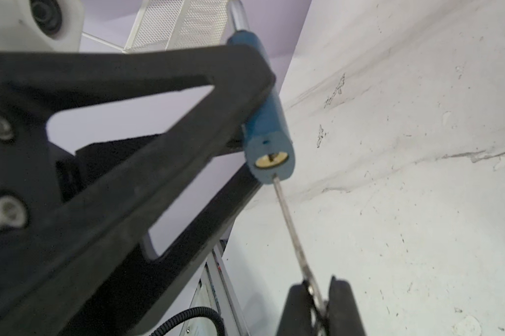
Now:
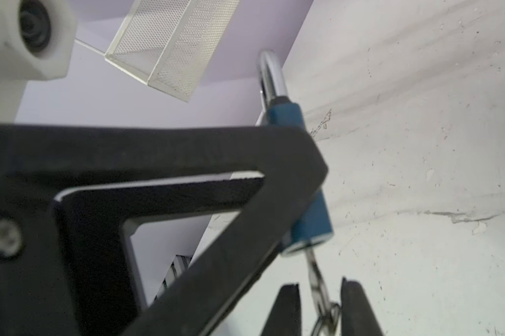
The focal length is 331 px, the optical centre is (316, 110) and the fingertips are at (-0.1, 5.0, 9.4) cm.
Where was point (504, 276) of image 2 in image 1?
out of view
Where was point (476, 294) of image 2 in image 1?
[501, 232]
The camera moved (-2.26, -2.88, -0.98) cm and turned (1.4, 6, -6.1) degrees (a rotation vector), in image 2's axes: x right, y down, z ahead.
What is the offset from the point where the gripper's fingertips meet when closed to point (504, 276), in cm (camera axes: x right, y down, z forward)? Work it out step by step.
Match in image 1: out of view, so can't triangulate
Depth by eye ≈ 20.6 cm
Right of the camera ≈ 11.7 cm
Down from the camera ≈ 9.7 cm
From the fingertips = (right, down, depth) - fingertips = (11.7, 9.7, 20.6) - (-0.1, 5.0, 9.4) = (11.8, 4.7, 11.2) cm
If I closed now, would that point be between the fingertips? no
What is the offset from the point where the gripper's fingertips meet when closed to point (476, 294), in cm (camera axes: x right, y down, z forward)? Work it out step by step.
Match in image 1: (501, 232)
Lens distortion: small, but non-square pixels can throw off triangulation
Depth by eye ≈ 21.3 cm
Right of the camera ≈ 10.3 cm
Down from the camera ≈ 11.1 cm
From the fingertips = (right, down, depth) - fingertips = (10.3, 11.1, 21.3) - (-0.1, 5.0, 9.4) = (10.4, 6.1, 11.9) cm
If I closed now, would that point be between the fingertips? no
